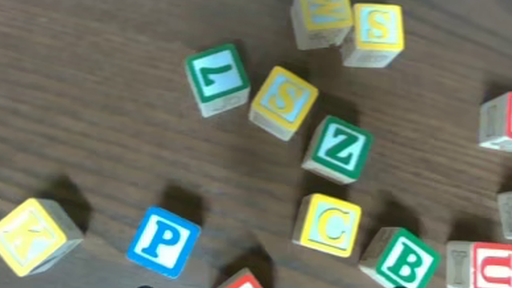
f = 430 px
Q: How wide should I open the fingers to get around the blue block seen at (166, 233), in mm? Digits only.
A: 30
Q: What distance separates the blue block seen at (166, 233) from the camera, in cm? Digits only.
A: 23.1
